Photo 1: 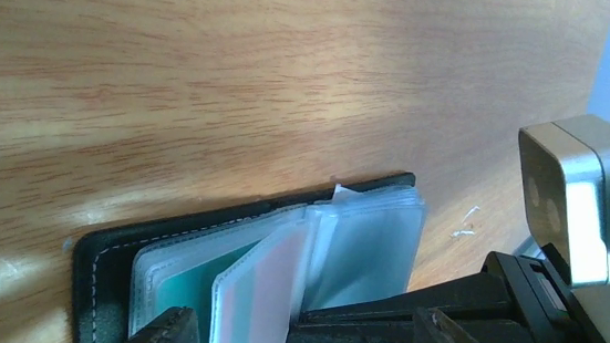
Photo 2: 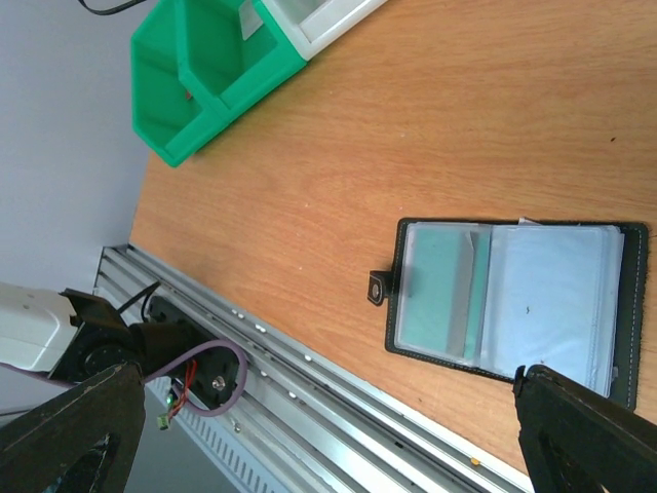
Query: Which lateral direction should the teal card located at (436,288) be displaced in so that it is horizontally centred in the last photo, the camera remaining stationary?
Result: Left.
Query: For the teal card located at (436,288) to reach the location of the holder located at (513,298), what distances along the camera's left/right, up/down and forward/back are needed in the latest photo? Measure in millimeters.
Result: 39 millimetres to the right, 3 millimetres down, 35 millimetres back.
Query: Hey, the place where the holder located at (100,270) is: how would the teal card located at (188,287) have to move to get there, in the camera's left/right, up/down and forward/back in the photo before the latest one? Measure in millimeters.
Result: 17 millimetres to the left, 6 millimetres up, 10 millimetres back.
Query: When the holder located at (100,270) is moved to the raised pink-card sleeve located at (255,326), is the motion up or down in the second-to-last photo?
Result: Down.
